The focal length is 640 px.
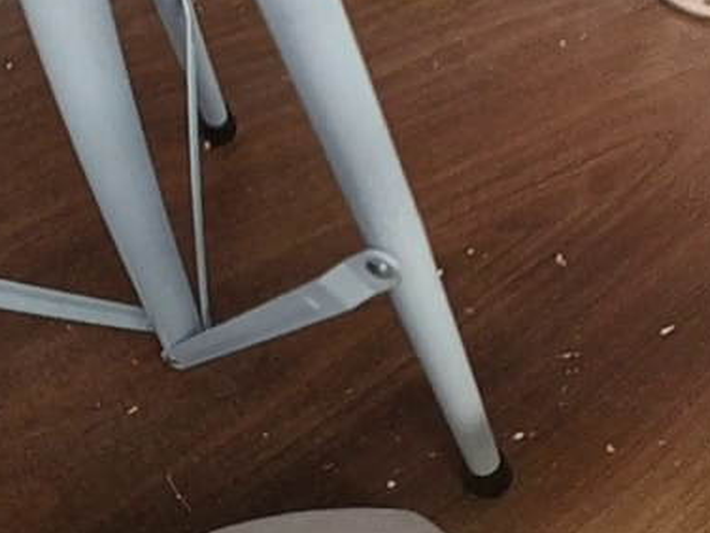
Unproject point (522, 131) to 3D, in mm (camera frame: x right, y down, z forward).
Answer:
(103, -83, 376)

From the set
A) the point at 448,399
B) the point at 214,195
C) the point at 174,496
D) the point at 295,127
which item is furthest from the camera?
the point at 295,127

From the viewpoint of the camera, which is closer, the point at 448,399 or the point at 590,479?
the point at 448,399

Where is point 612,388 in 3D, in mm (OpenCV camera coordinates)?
(124, 59, 285)

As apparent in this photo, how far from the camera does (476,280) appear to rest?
31.5 centimetres

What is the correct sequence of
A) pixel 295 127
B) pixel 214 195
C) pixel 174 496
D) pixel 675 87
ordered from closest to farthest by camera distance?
pixel 174 496 → pixel 214 195 → pixel 295 127 → pixel 675 87

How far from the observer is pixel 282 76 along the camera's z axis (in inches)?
15.41

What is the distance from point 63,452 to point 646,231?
0.33m

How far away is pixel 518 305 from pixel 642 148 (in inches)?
6.14

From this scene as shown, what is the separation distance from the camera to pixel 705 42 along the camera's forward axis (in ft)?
1.49

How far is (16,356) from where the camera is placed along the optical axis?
277mm

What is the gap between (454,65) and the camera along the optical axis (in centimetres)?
40.6

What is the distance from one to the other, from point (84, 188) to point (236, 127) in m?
0.10

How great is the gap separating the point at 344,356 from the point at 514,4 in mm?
321

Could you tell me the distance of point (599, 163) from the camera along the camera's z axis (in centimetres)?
36.5

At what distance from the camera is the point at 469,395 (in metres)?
0.19

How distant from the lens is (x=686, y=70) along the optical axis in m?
0.43

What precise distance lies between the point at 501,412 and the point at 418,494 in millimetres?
54

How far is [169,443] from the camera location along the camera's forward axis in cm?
26.1

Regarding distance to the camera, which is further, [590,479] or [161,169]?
[161,169]

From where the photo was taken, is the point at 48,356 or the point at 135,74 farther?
the point at 135,74

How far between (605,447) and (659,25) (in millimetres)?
368

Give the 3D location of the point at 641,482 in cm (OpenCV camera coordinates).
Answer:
(13.0, 9.9, 26.0)
